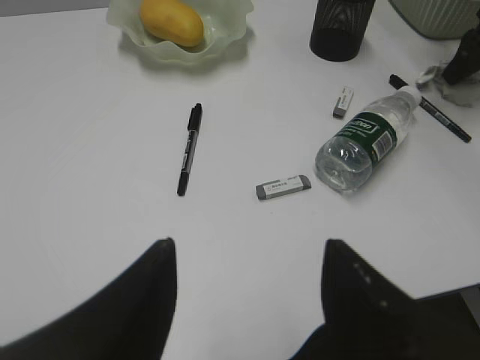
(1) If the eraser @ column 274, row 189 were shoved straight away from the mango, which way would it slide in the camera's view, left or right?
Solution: right
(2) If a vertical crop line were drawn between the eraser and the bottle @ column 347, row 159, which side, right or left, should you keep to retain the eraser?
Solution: left
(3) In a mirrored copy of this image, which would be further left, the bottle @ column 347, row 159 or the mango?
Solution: the bottle
